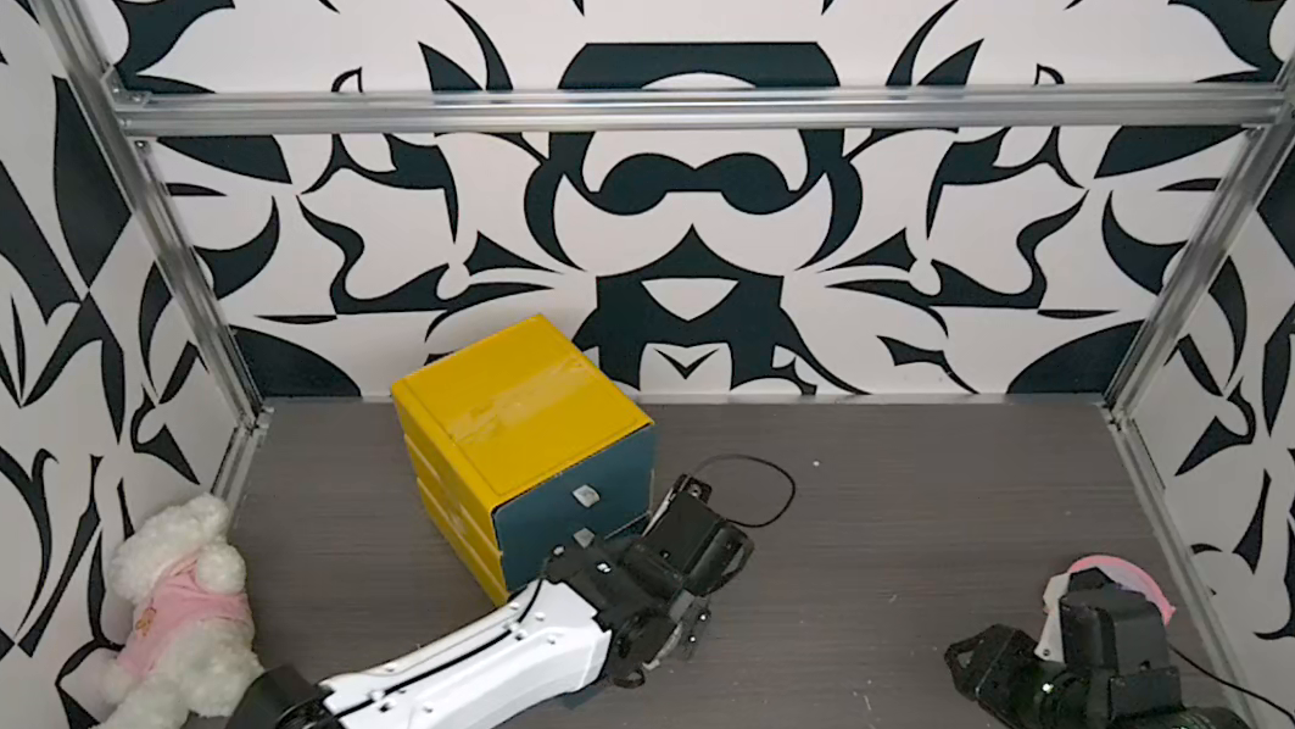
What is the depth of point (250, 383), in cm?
123.2
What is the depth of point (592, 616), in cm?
59.0
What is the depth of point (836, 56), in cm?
92.0
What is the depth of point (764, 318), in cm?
117.4
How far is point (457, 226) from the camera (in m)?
1.071
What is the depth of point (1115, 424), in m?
1.244
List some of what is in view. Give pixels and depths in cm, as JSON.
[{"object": "yellow drawer cabinet", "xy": [483, 433], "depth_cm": 85.7}, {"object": "white plush dog pink shirt", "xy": [190, 643], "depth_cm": 89.1}]
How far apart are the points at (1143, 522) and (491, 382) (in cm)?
80.6
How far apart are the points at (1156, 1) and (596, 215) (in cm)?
59.3
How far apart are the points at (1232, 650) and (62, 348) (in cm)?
128.9
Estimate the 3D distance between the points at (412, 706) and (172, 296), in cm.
81.9
